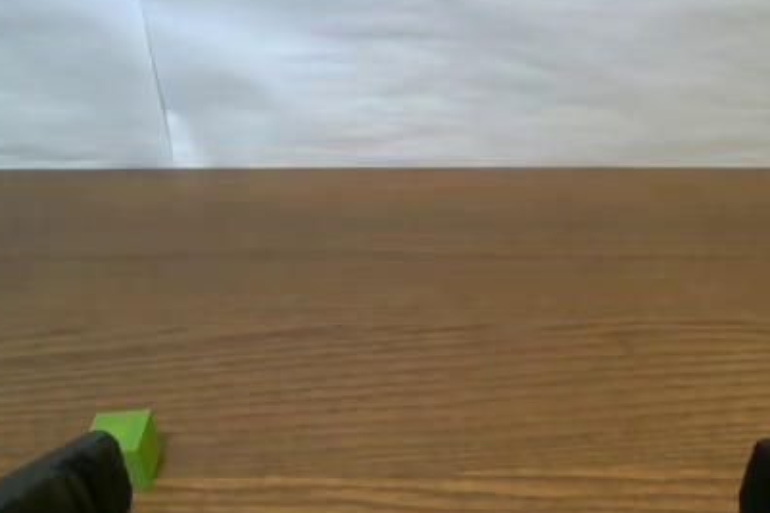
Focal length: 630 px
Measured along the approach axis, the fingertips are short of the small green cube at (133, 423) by 15.7 centimeters.
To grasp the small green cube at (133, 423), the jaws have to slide left.
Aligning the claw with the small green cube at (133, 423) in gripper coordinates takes 14.7 centimeters to the left and 13.2 centimeters down.
